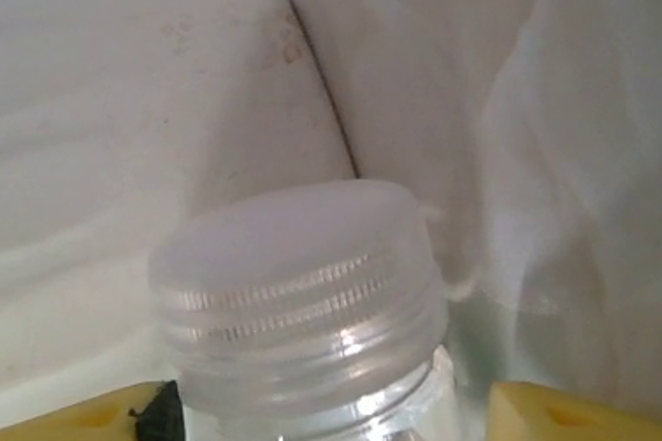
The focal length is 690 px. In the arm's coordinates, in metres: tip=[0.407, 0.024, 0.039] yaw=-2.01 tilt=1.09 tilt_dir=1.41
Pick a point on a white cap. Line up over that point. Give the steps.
White cap: pixel (301, 301)
Going straight down, the gripper lands at: (335, 416)
Offset right in the image ≈ -0.006 m
Offset up in the image ≈ 0.019 m
Image right, in the arm's axes = (cos(yaw), sin(yaw)) = (cos(-2.01), sin(-2.01)) = (-0.425, -0.905)
Image up, in the arm's axes = (-sin(yaw), cos(yaw)) = (0.905, -0.425)
Move = offset right × image right + offset up × image up = -0.006 × (-0.425, -0.905) + 0.019 × (0.905, -0.425) = (0.020, -0.003) m
New position = tip + move = (0.407, 0.024) + (0.020, -0.003) = (0.427, 0.021) m
Length of the move = √(0.020² + (-0.003)²) = 0.02022 m
Lined up before the move (within 0.02 m)? 0.02022 ≥ 0.02, so no
